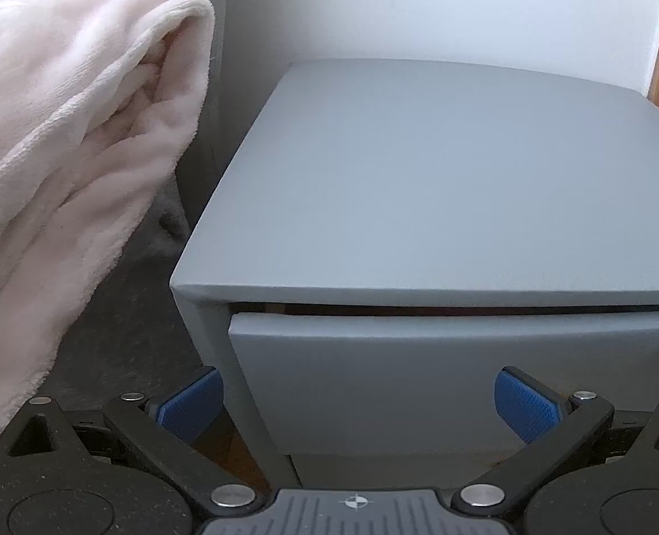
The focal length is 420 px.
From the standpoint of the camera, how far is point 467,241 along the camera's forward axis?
0.615 ft

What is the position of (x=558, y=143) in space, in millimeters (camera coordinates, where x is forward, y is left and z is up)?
(271, -170, 94)

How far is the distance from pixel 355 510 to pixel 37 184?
170 millimetres

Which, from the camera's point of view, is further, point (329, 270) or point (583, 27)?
point (583, 27)

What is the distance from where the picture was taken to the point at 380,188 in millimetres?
224

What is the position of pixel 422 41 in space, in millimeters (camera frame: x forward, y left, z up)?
(433, -106, 266)

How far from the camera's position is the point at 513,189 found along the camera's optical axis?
0.22 m

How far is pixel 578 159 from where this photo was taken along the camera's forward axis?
0.826 feet

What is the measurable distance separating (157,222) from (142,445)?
24.0 cm

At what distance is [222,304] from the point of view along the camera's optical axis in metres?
0.18

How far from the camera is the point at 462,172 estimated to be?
23.4cm

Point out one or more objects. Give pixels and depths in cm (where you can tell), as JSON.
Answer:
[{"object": "drawer", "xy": [478, 381]}, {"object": "grey nightstand", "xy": [490, 183], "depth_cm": 22.6}, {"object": "pink blanket", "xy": [37, 183], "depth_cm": 14.2}]

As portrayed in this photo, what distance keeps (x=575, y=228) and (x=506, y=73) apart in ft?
0.98

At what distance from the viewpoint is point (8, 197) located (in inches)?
4.98

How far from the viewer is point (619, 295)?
0.525 feet

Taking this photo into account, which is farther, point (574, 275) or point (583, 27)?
point (583, 27)

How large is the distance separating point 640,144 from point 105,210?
0.41 meters
